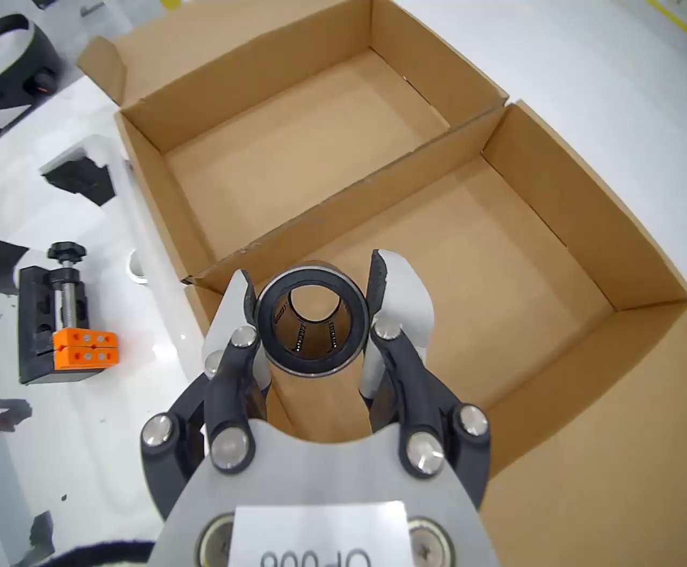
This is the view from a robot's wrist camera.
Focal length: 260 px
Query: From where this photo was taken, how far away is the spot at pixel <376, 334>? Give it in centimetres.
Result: 8.6 centimetres.
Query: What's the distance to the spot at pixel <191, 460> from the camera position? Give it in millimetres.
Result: 68 millimetres.
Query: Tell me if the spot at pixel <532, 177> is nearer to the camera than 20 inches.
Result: Yes.
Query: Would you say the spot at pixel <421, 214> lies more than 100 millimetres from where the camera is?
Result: Yes.
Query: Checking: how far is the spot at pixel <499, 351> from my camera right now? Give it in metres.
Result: 0.218 metres.
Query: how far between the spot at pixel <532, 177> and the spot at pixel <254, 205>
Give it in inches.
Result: 10.9 inches.
